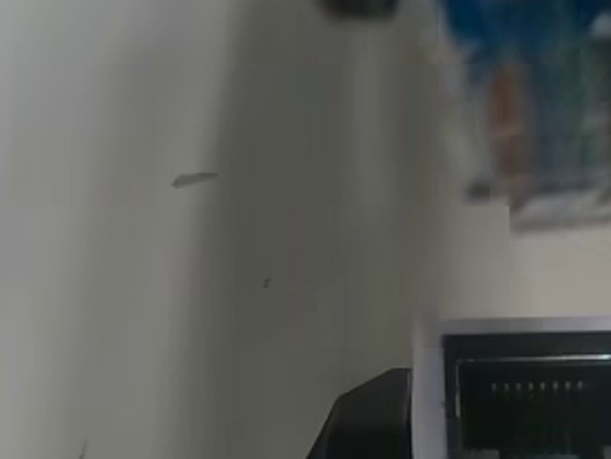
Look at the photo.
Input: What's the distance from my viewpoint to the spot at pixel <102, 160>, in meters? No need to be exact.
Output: The spot at pixel <102, 160> sits about 0.14 m away.
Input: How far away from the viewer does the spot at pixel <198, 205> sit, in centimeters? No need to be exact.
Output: Roughly 13 cm.
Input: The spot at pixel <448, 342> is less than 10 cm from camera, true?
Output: yes
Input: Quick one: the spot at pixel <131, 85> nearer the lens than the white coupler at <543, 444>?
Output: no
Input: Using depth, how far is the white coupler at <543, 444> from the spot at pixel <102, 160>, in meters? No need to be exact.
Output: 0.09 m
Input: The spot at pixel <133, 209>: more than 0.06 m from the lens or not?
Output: yes
